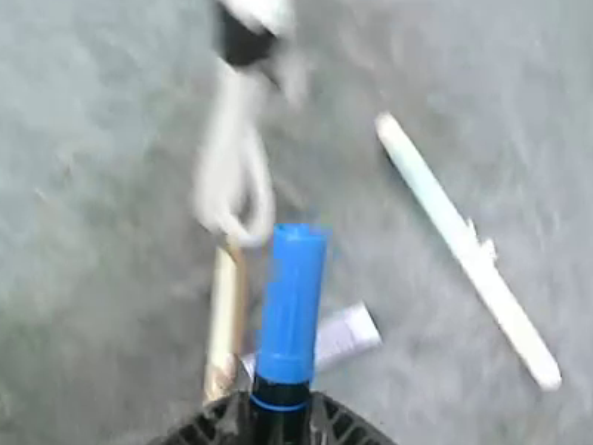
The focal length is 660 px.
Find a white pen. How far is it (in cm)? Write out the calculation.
Position in the image: (465, 247)
Opposite edges: (384, 114), (560, 384)
Size in pixels = √((560 − 384)² + (384 − 114)²) = 322 px
Real size ≈ 15.8 cm
Distance = focal length × real size ÷ size in pixels = 660 × 15.8 ÷ 322 = 32.4 cm
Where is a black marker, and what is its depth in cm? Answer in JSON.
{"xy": [290, 299], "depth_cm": 12.7}
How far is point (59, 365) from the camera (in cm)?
29.8
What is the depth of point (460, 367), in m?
0.320
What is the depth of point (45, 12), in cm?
32.3
